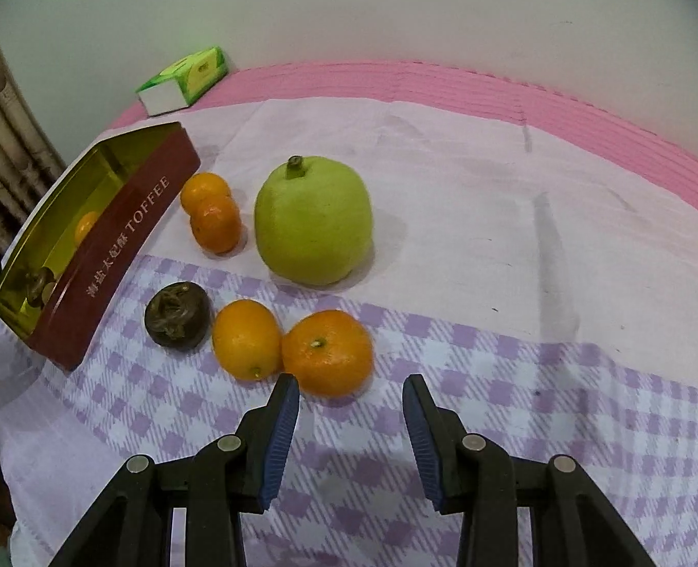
1. From the camera, how far is the green pear near 315,220? No need to be exact. Use a full sentence.
Along the camera's viewing axis, the green pear near 315,220 is 14 centimeters out.
2. What's the depth to point 411,346? No need to be exact. Use a full sentence.
The range from the camera to point 411,346 is 15 centimeters.
3. How much larger is the depth of point 244,294 than that of the checked cloth near 532,416? No need to be exact. Use a full sentence.
The distance from the camera to point 244,294 exceeds that to the checked cloth near 532,416 by 5 centimeters.
